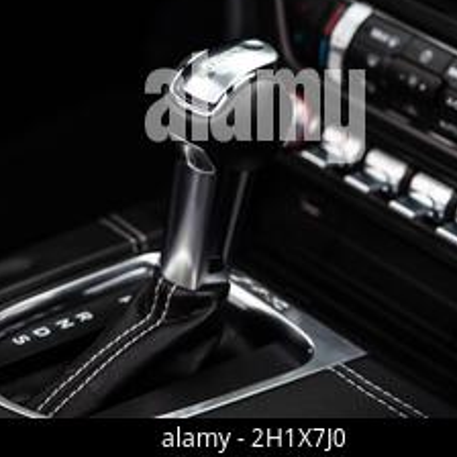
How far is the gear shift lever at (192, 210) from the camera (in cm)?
96.3
